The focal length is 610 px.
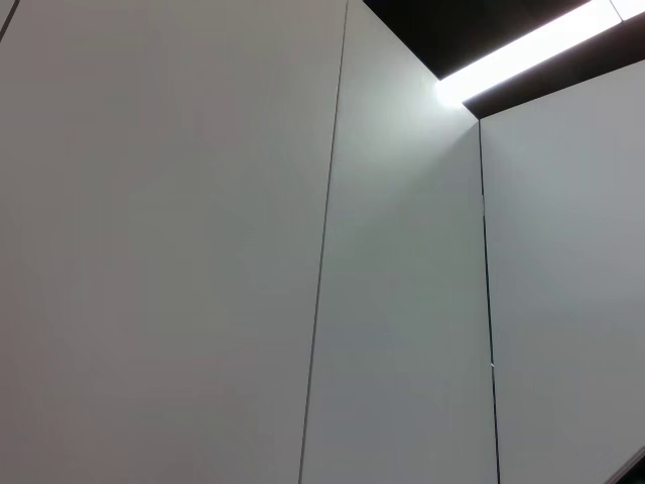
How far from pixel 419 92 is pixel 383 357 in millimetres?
492

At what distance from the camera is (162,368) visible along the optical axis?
1.832 feet

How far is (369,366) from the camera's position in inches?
30.23

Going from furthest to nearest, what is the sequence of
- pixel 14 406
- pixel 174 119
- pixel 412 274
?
pixel 412 274
pixel 174 119
pixel 14 406

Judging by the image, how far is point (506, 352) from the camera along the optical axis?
0.991m

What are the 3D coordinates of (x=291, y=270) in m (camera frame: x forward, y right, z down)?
(0.713, -0.028, 0.030)

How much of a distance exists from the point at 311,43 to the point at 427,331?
0.438m

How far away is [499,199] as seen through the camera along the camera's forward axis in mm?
1109

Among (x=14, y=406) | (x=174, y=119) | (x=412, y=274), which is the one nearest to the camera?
(x=14, y=406)

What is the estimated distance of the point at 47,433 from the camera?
0.475 m

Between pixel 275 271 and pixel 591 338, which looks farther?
pixel 591 338

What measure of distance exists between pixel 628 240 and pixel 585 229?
0.071 m

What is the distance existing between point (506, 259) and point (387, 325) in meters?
0.341

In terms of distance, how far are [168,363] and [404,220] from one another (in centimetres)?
46.4

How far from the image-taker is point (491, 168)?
1.145 metres

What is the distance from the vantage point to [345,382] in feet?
2.387

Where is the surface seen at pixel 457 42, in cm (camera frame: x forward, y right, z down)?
(255.3, 58.3, -83.4)

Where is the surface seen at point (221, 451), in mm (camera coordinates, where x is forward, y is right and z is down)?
(580, -89, 194)

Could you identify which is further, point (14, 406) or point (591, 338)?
point (591, 338)

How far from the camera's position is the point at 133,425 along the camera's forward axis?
1.723 feet

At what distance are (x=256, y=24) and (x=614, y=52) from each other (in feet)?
5.928

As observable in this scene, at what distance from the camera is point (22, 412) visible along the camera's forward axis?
46.6 centimetres
